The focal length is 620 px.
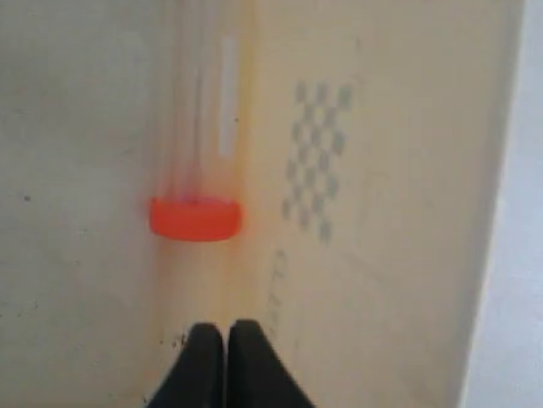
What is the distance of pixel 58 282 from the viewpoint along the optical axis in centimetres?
24.2

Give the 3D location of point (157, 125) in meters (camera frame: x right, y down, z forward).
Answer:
(-0.045, -0.031, 0.242)

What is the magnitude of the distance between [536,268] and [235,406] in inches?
11.08

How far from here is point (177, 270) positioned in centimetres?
25.7

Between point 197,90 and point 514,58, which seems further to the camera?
point 514,58

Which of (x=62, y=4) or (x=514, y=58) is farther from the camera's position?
(x=514, y=58)

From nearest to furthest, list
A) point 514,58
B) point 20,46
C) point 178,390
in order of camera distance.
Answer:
point 178,390
point 20,46
point 514,58

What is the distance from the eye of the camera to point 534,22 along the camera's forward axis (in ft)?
0.998

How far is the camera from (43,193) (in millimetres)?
232

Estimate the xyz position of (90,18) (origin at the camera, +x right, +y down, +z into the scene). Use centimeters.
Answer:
(-6.7, -6.9, 22.7)

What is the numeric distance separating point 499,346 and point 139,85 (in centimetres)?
23.2

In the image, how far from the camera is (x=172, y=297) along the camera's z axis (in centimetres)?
25.9

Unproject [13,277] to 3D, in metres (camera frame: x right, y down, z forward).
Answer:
(-0.100, 0.028, 0.235)

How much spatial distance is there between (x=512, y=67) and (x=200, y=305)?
0.183 meters

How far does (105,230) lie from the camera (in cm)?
24.3

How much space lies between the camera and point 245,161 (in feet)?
0.830

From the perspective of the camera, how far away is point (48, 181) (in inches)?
9.14

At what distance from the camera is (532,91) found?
0.311m

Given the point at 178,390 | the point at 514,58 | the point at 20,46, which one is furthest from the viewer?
the point at 514,58

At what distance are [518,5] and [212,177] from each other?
0.167m

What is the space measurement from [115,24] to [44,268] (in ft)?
0.320

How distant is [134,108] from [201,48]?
3.5 cm

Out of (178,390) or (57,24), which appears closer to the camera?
(178,390)
